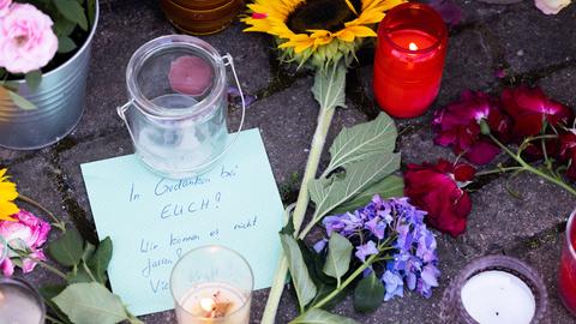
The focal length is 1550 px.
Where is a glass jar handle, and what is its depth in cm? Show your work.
Pixel: (228, 145)
Edge pixels: (131, 137), (245, 107)
Span in the image = √((245 - 131)² + (137 - 107)²) = 118 px
Physical span ≈ 9.9 cm
Distance = focal length · physical span / span in the image = 1550 · 9.9 / 118 = 130.0 cm
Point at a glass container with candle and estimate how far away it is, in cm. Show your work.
Pixel: (179, 105)
Edge pixels: (175, 35), (181, 177)
Span in the image = √((181 - 175)² + (177 - 35)²) = 142 px
Physical span ≈ 11.8 cm
Distance = focal length · physical span / span in the image = 1550 · 11.8 / 142 = 128.8 cm
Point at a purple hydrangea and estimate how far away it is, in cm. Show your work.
Pixel: (393, 243)
Edge pixels: (346, 213), (437, 279)
Span in the image = √((437 - 346)² + (279 - 213)²) = 112 px
Physical span ≈ 8.9 cm
Distance = focal length · physical span / span in the image = 1550 · 8.9 / 112 = 123.2 cm
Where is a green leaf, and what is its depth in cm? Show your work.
Pixel: (351, 183)
Edge pixels: (315, 202), (399, 155)
Span in the image = √((399 - 315)² + (202 - 155)²) = 96 px
Physical span ≈ 7.8 cm
Distance = focal length · physical span / span in the image = 1550 · 7.8 / 96 = 125.9 cm
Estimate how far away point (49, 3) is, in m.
1.195
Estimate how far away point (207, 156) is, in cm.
129.4
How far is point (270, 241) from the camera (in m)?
1.260
